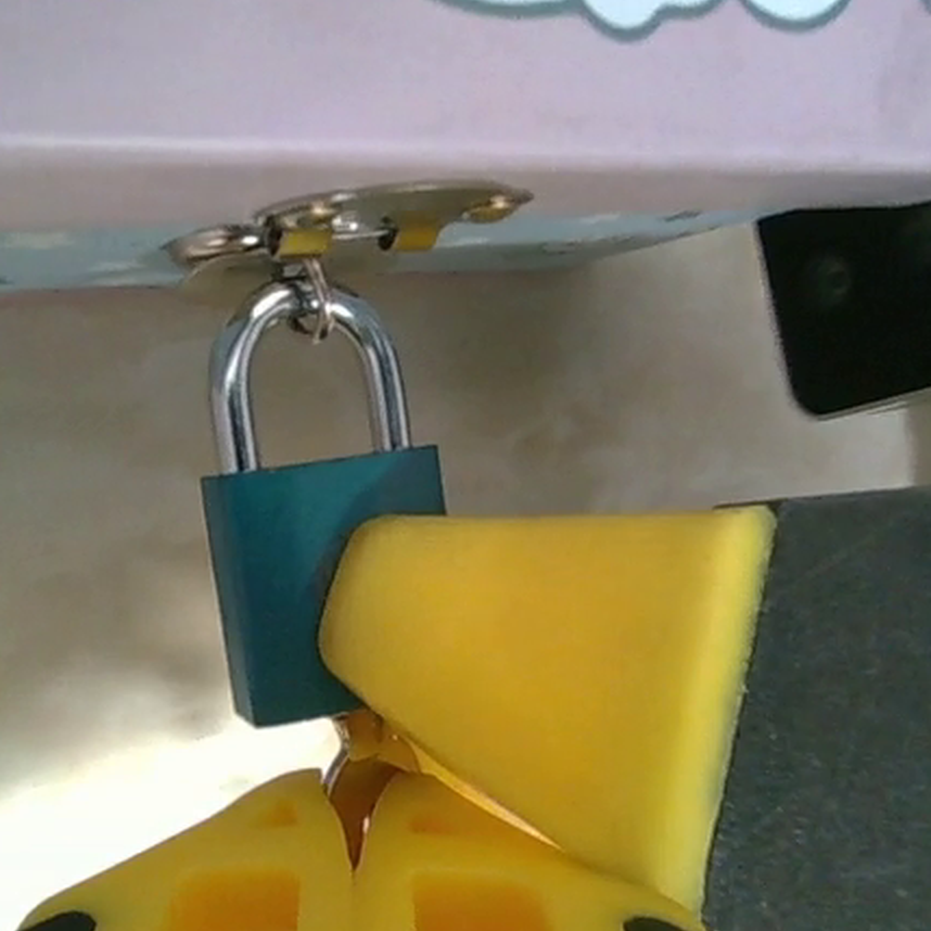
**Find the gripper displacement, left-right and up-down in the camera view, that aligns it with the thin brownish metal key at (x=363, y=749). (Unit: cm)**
I'd say 0.0 cm right and 1.3 cm up.

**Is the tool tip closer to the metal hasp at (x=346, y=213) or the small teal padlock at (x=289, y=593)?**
The small teal padlock, it's closer.

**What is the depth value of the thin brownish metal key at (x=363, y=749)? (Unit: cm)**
I'd say 8.6 cm.

